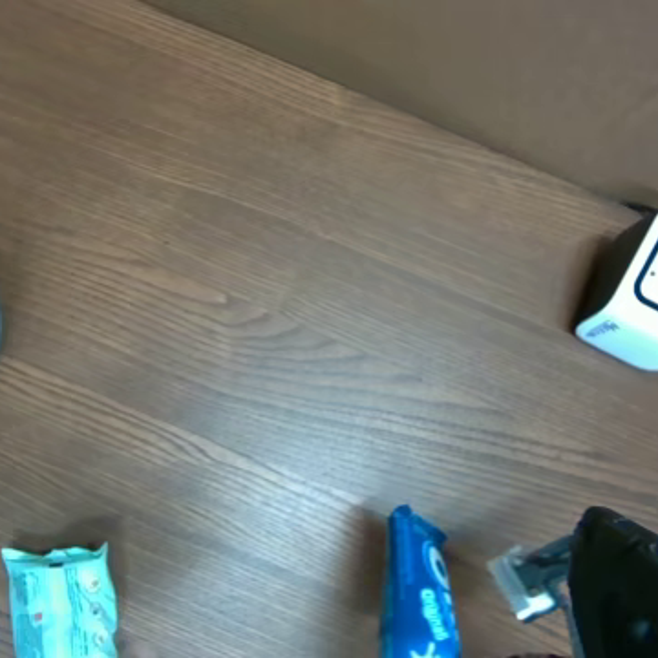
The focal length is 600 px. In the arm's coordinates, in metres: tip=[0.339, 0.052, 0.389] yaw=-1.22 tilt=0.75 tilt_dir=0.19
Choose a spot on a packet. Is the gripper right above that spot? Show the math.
Packet: pixel (424, 585)
Going straight down, the gripper lands at: (176, 509)
Error right in the image ~ 0.164 m
Error up in the image ~ -0.047 m
Image right, in the arm's axes = (cos(yaw), sin(yaw)) = (cos(-1.22), sin(-1.22)) = (0.344, -0.939)
Image up, in the arm's axes = (-sin(yaw), cos(yaw)) = (0.939, 0.344)
Move = error right * image right + error up * image up = 0.164 * (0.344, -0.939) + (-0.047) * (0.939, 0.344) = (0.012, -0.170) m
Target = tip + move = (0.339, 0.052) + (0.012, -0.170) = (0.351, -0.118) m
Length of the move = sqrt(0.012**2 + (-0.170)**2) = 0.170 m
Lined up (within 0.02 m)? 0.170 >= 0.02, so no
